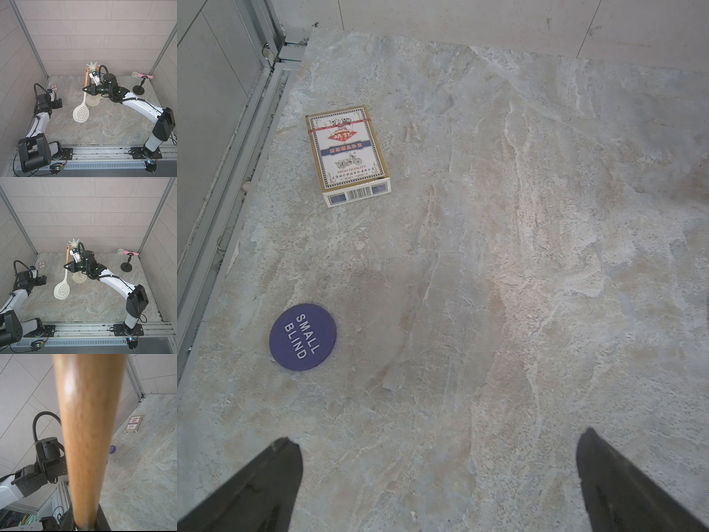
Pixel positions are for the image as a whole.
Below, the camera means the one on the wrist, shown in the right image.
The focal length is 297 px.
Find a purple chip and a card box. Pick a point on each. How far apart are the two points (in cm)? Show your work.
Purple chip: pixel (302, 335), depth ≈ 21.9 cm
Card box: pixel (348, 156), depth ≈ 26.5 cm
Difference across the image ≈ 14.3 cm
Depth difference = 26.5 - 21.9 = 4.6 cm
Distance = sqrt(difference across the image^2 + depth difference^2) = sqrt(14.3^2 + 4.6^2) = 15.0 cm
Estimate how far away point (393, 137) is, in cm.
30.2
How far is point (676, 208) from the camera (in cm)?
28.9
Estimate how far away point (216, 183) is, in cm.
31.6
